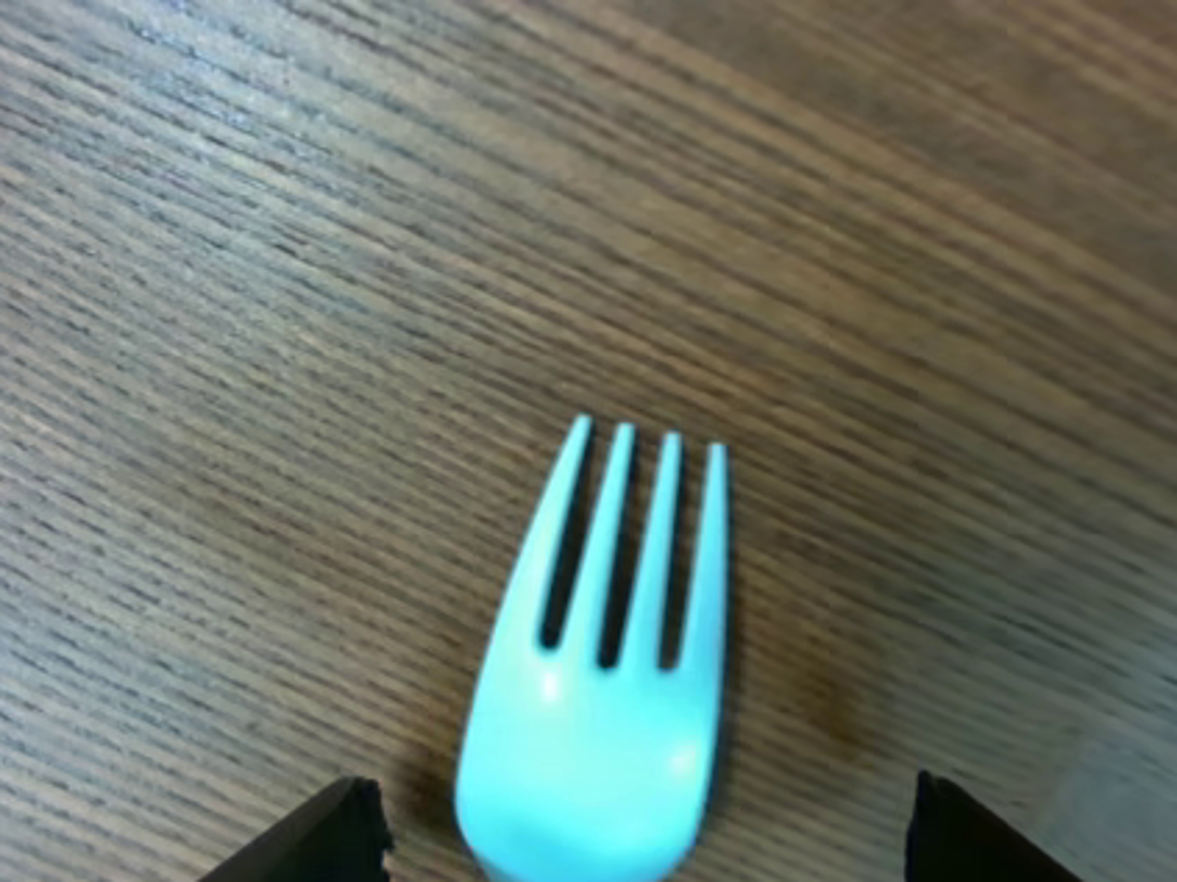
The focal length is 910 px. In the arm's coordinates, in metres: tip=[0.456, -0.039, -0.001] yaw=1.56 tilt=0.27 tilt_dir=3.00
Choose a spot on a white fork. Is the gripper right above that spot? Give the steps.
White fork: pixel (585, 755)
Where the gripper would land: (644, 819)
Offset right in the picture ≈ -0.006 m
Offset up in the picture ≈ 0.007 m
Picture right, in the arm's axes = (cos(yaw), sin(yaw)) = (cos(1.56), sin(1.56)) = (0.011, 1.000)
Picture up, in the arm's axes = (-sin(yaw), cos(yaw)) = (-1.000, 0.011)
Move = offset right × picture right + offset up × picture up = -0.006 × (0.011, 1.000) + 0.007 × (-1.000, 0.011) = (-0.007, -0.006) m
Target = tip + move = (0.456, -0.039) + (-0.007, -0.006) = (0.449, -0.045) m
Length of the move = √((-0.007)² + (-0.006)²) = 0.009 m
Lined up (within 0.02 m)? 0.009 < 0.02, so yes
